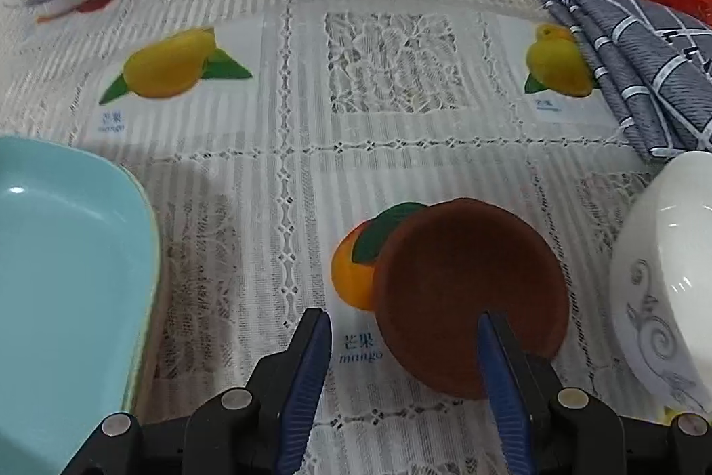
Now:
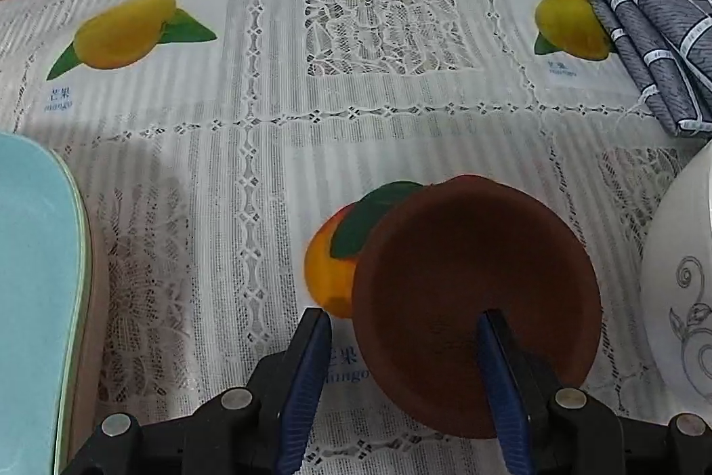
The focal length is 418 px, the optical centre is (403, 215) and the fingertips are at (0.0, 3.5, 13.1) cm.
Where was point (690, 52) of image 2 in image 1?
[661, 88]
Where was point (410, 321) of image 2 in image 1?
[417, 311]
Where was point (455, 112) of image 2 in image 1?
[455, 145]
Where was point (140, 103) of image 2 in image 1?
[188, 130]
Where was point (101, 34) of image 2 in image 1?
[149, 67]
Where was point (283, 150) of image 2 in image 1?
[313, 175]
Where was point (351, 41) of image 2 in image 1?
[368, 83]
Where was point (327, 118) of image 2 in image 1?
[349, 150]
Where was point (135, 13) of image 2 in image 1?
[178, 49]
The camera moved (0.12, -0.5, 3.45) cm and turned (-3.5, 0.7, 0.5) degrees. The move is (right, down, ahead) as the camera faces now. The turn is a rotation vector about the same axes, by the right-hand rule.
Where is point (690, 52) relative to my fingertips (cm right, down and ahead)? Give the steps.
Match in image 1: (661, 88)
Lens distortion: too large to triangulate
Depth ≈ 16.3 cm
Right of the camera ≈ 14.6 cm
Down from the camera ≈ -8.3 cm
Offset = (right, down, depth) - fingertips = (14.6, -8.3, 16.3) - (0.0, 3.5, 13.1) = (14.6, -11.8, 3.2) cm
Is that point where the fingertips would close? no
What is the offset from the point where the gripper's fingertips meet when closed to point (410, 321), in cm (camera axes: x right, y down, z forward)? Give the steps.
Match in image 1: (417, 311)
Lens distortion: small
Corrected for the turn = (417, 311) rotated by (3.5, -0.7, -0.5) degrees = (412, 284)
Disparity in y = 284 - 321 = -37 px
Pixels from centre = 284 - 215 = 69 px
Depth = (focal length * move down - pixels from centre * move ahead) / disparity = (418 * (-0.5) - 69 * 3.45) / (-37) = (-209 - 238.05) / (-37) = -447.05 / (-37) = 12.1 cm
Right of the camera = (x - centre x) * depth / focal length = (410 - 403) * 12.1 / 418 = 0.2 cm
Down from the camera = (y - centre y) * depth / focal length = (321 - 215) * 12.1 / 418 = 3.1 cm
Offset = (right, down, depth) - fingertips = (0.2, 3.1, 12.1) - (0.0, 3.5, 13.1) = (0.2, -0.4, -1.0) cm
Is that point where the fingertips would close? yes
